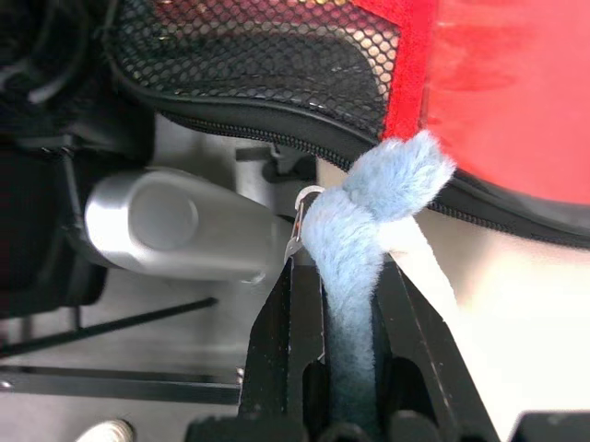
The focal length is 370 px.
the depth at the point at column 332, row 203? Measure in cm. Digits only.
8.3
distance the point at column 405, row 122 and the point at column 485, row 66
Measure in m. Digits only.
0.045
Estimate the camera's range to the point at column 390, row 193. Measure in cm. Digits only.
7.8
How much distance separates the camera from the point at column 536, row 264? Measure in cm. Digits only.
16.8
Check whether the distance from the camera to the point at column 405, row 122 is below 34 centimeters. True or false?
True.
